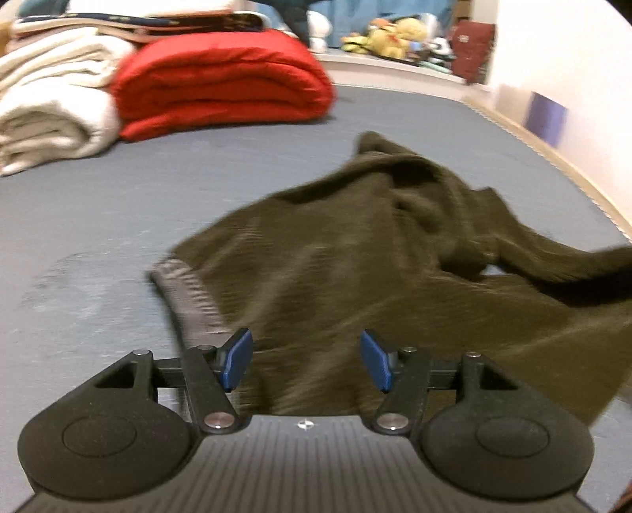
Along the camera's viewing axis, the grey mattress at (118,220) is thirty-nine centimetres out.
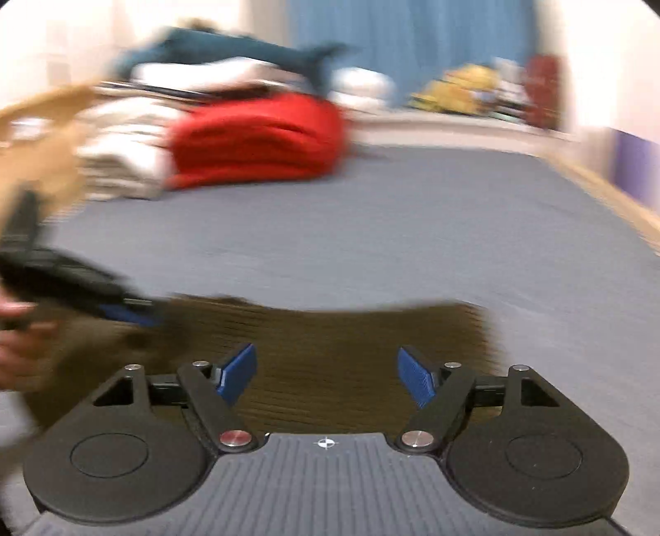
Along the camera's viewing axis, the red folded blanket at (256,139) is eighty-one centimetres out.
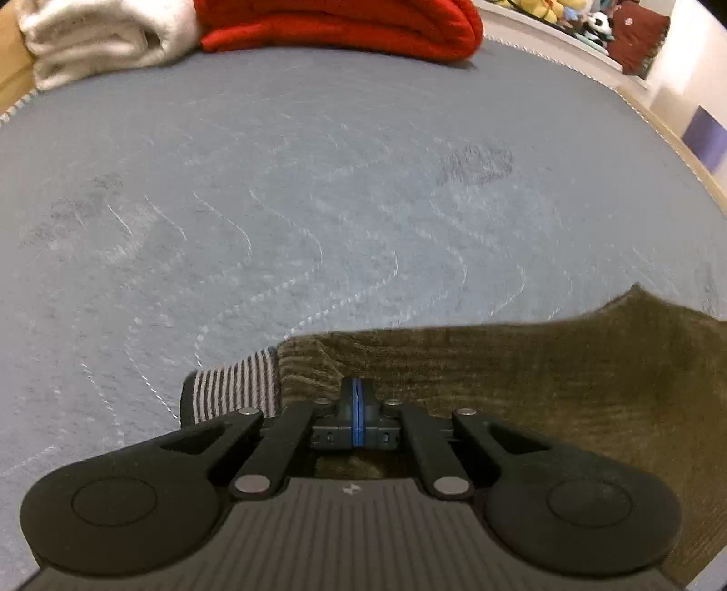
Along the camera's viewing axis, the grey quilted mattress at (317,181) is twenty-nine centimetres out.
